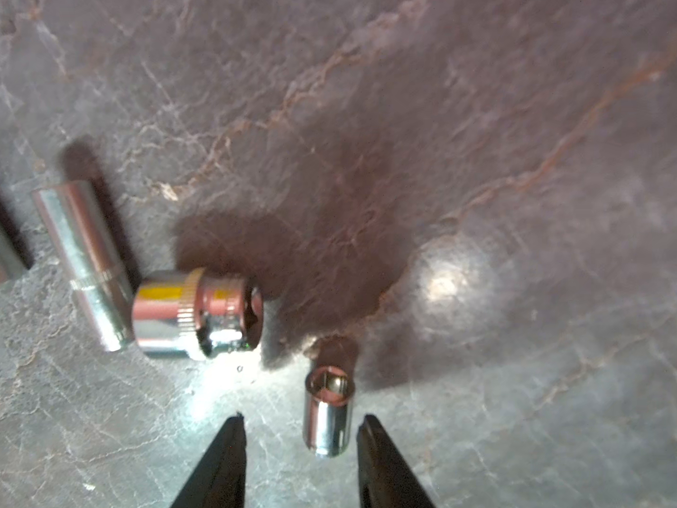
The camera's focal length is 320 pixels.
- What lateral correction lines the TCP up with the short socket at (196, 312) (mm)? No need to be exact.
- left: 26 mm
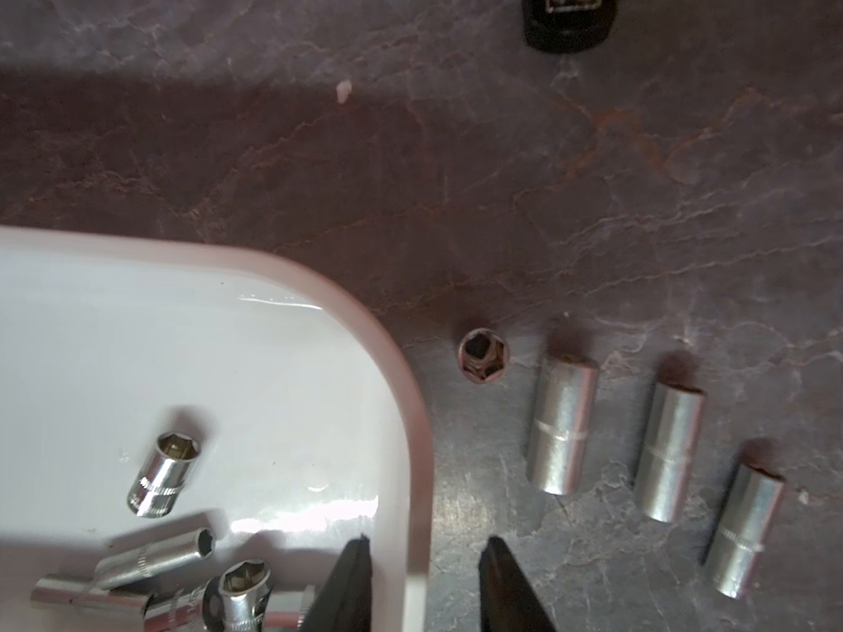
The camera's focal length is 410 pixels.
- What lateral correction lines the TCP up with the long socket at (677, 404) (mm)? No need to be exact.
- right: 93 mm
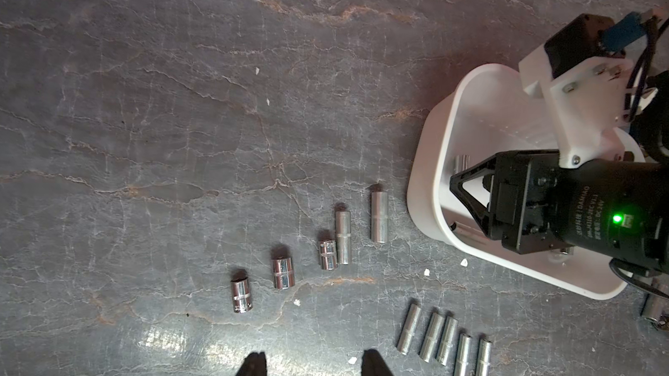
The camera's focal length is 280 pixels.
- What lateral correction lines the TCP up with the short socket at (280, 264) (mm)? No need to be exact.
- left: 28 mm
